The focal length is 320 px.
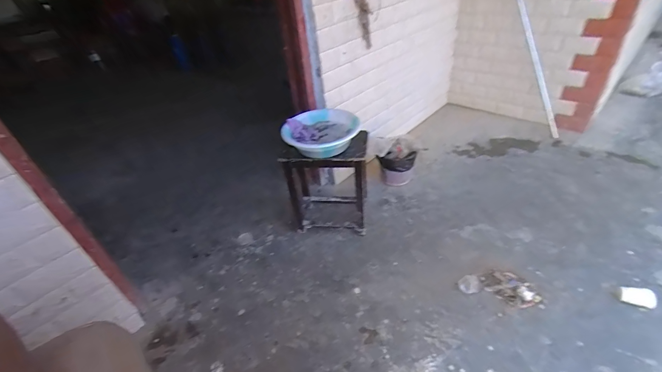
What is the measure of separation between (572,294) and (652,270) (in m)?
0.42

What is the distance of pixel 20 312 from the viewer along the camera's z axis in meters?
0.92

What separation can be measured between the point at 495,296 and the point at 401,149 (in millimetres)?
849

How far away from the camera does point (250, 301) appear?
1346mm

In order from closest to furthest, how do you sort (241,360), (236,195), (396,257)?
1. (241,360)
2. (396,257)
3. (236,195)

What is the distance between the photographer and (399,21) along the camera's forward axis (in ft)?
5.97

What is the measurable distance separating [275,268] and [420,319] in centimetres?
66.5

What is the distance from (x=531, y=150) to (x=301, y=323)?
1.82m

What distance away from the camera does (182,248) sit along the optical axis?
1530 millimetres

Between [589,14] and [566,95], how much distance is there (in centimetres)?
48.1

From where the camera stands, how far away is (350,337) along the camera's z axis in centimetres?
120.7

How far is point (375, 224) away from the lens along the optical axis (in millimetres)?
1679

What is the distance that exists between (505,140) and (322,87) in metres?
1.42

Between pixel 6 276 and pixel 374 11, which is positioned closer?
pixel 6 276

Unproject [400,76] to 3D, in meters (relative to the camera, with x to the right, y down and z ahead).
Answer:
(0.443, -0.693, 2.023)

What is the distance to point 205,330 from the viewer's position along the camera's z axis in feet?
4.13

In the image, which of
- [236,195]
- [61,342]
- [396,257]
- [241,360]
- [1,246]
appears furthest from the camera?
[236,195]

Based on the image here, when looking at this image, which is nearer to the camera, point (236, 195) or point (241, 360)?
point (241, 360)

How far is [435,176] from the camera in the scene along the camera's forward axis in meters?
2.04

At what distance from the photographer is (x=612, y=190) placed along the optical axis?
5.731 ft

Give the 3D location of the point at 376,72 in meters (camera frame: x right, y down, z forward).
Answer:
(0.261, -0.651, 1.828)

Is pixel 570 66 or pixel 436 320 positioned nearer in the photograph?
pixel 436 320

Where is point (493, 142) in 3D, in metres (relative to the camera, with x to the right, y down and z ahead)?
(1.126, -0.303, 2.218)
